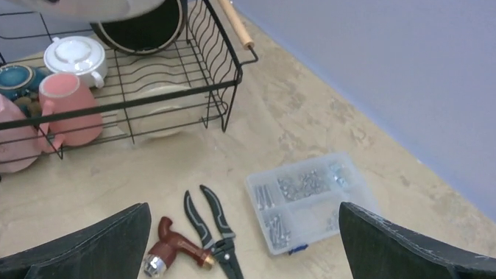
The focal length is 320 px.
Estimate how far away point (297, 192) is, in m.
0.54
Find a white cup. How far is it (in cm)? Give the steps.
Location: (76, 57)
Opposite edges: (49, 46), (107, 69)
Span in pixels = sqrt((107 - 49)**2 + (69 - 46)**2) = 62 px
Actual span ~ 11.3 cm
Distance from the camera = focal length * actual span / span in pixels = 320 * 11.3 / 62 = 58.3 cm
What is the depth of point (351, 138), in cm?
67.1
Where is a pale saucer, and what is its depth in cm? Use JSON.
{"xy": [160, 104], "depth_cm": 49.6}
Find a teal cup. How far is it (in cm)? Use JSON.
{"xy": [12, 82], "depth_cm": 52.1}
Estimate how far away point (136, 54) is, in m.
0.69
